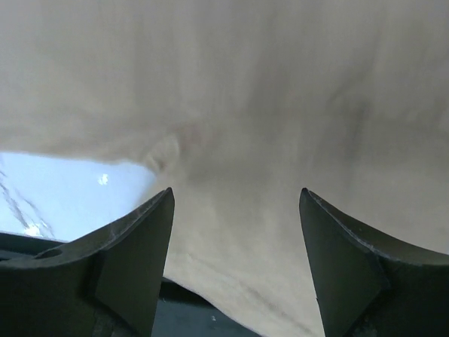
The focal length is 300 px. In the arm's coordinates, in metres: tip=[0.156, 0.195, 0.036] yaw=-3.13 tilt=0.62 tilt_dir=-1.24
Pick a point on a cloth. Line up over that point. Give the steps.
Cloth: pixel (255, 88)
Spot straight below the gripper: (245, 180)
Gap right in the image ≈ 0.006 m
Gap up in the image ≈ 0.052 m
Image right, in the arm's axes = (cos(yaw), sin(yaw)) = (cos(-3.13), sin(-3.13)) = (-1.000, -0.012)
Image up, in the arm's axes = (-sin(yaw), cos(yaw)) = (0.012, -1.000)
Move = gap right × image right + gap up × image up = 0.006 × (-1.000, -0.012) + 0.052 × (0.012, -1.000) = (-0.005, -0.052) m
Goal = tip + move = (0.156, 0.195) + (-0.005, -0.052) = (0.151, 0.143) m
Length of the move = √((-0.005)² + (-0.052)²) = 0.052 m
Lined up to begin with (within 0.02 m)? 0.052 ≥ 0.02, so no
